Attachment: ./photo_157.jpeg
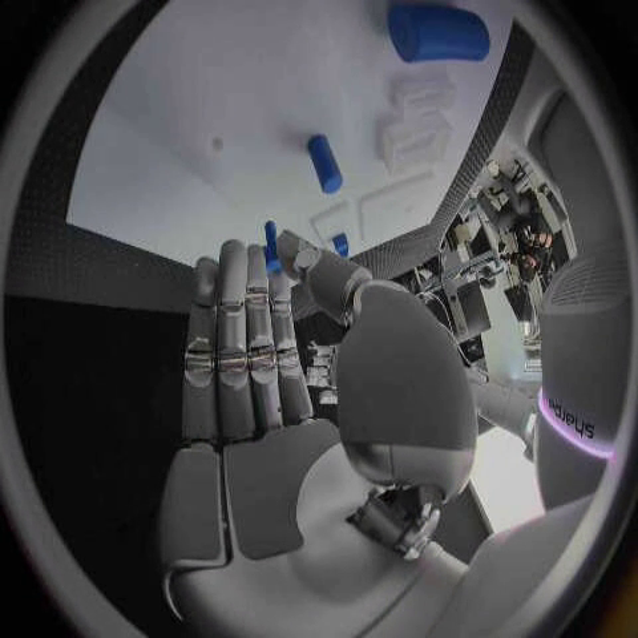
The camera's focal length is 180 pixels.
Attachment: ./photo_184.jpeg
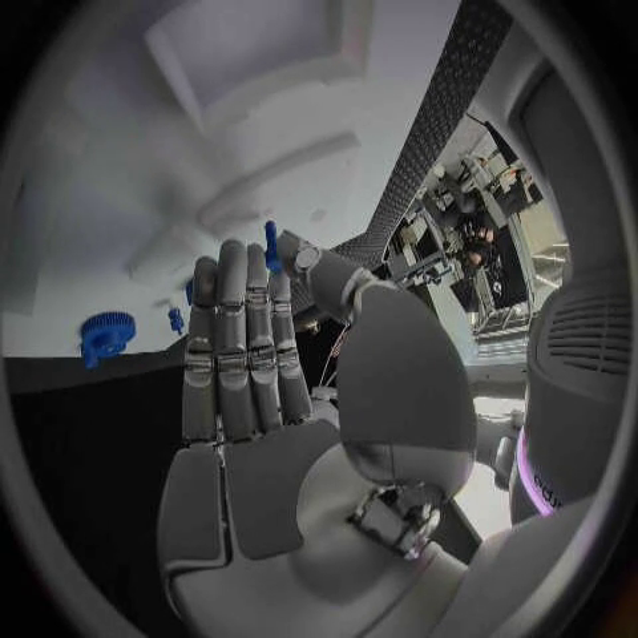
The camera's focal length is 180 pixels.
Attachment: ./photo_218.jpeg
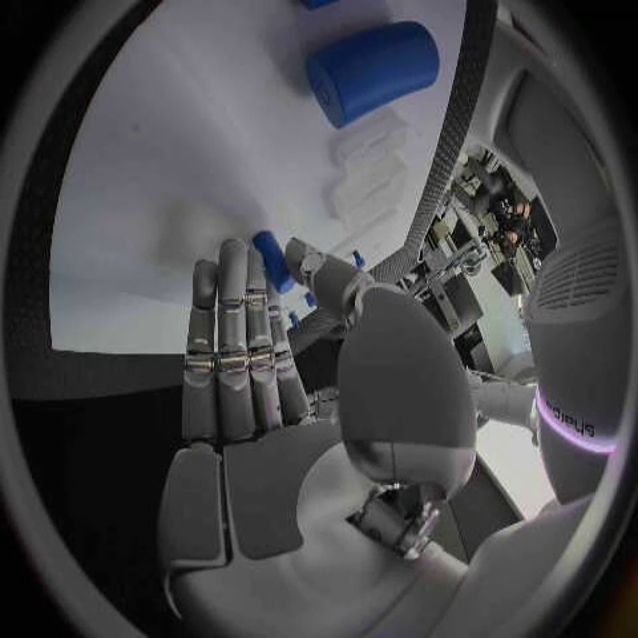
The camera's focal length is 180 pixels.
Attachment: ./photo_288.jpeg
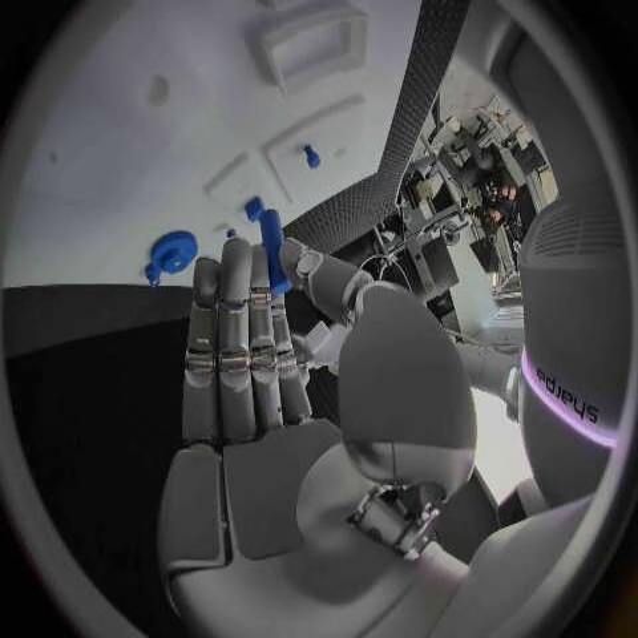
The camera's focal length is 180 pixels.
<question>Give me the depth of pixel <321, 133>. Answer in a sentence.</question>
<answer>The camera sees pixel <321, 133> at a depth of 15.0 cm.</answer>
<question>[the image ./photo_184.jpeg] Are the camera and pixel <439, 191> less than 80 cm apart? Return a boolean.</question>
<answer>False</answer>
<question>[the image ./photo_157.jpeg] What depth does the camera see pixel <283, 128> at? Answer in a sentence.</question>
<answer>The image puts pixel <283, 128> at a depth of 10.2 cm.</answer>
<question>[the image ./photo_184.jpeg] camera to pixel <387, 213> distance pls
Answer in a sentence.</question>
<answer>Pixel <387, 213> appears at a camera distance of 23.7 cm.</answer>
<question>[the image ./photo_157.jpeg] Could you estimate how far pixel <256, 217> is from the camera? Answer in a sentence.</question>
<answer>The depth of pixel <256, 217> is 17.9 cm.</answer>
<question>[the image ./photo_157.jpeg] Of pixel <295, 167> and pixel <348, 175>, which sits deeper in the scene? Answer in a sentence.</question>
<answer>Out of pixel <295, 167> and pixel <348, 175>, the one further from the camera is pixel <348, 175>.</answer>
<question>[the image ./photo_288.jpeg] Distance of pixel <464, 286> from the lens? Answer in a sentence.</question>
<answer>Looking through the camera, pixel <464, 286> is about 277.8 cm away.</answer>
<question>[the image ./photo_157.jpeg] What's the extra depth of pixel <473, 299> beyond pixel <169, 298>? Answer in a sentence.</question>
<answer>The camera's distance to pixel <473, 299> is greater than its distance to pixel <169, 298> by 76.7 cm.</answer>
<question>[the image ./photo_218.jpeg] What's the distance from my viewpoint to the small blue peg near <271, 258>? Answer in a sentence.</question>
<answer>Along the camera's viewing axis, the small blue peg near <271, 258> is 11.6 cm out.</answer>
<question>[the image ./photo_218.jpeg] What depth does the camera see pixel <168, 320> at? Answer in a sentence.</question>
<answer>Pixel <168, 320> has a depth from the camera of 14.6 cm.</answer>
